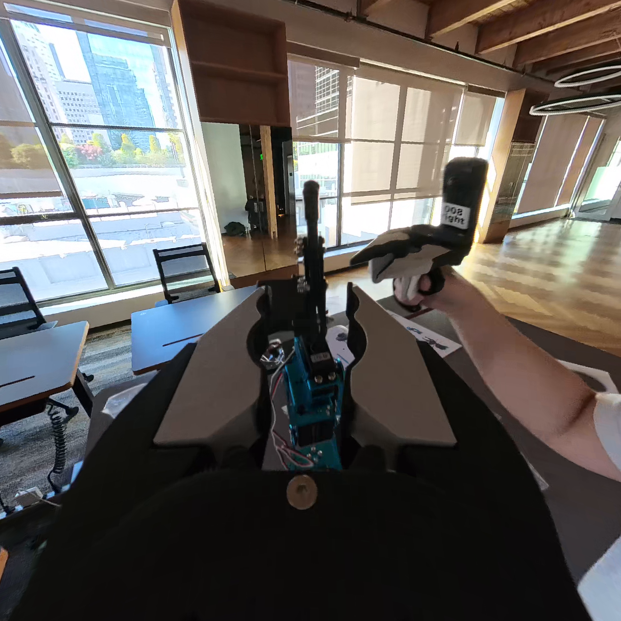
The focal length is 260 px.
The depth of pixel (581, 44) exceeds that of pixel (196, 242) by 0.53 m.
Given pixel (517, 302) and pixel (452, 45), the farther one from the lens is pixel (452, 45).
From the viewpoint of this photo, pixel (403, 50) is 3.47 m away.
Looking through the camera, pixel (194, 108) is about 2.41 m away.
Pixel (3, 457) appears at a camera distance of 1.62 m.
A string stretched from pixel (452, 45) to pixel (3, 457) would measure 6.74 m.
